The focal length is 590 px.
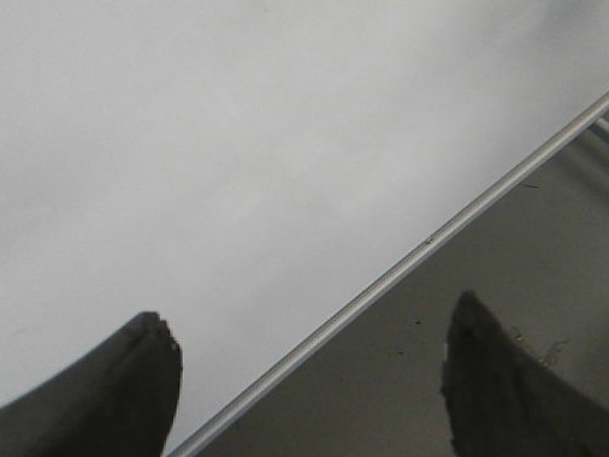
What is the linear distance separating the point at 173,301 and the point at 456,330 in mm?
302

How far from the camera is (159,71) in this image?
1.068ft

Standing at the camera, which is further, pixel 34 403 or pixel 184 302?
pixel 184 302

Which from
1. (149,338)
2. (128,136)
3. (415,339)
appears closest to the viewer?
(149,338)

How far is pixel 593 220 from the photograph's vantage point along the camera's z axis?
1237 mm

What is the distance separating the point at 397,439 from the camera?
3.602 ft

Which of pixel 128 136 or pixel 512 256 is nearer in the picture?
pixel 128 136

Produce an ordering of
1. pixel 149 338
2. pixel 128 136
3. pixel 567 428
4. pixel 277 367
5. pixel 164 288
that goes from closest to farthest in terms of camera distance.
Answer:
1. pixel 567 428
2. pixel 149 338
3. pixel 128 136
4. pixel 164 288
5. pixel 277 367

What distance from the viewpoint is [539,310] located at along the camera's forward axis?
45.96 inches

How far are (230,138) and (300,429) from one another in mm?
881

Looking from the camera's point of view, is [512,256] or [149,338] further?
[512,256]

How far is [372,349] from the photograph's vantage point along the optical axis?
1172 millimetres

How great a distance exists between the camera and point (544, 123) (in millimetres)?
500

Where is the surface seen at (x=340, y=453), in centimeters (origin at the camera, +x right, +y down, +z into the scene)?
(6.6, 41.6, 109.9)

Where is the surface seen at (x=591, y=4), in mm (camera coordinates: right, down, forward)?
(227, -178, 466)

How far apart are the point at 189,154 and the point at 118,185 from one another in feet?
0.146

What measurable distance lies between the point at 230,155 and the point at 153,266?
0.084 metres

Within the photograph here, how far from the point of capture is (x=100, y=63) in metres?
0.309

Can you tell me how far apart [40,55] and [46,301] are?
0.455 feet

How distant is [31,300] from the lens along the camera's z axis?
1.118 ft

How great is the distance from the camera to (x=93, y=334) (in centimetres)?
36.9

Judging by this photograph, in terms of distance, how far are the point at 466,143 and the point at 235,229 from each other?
0.201m

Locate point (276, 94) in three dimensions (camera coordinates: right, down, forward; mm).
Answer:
(-18, -83, 365)
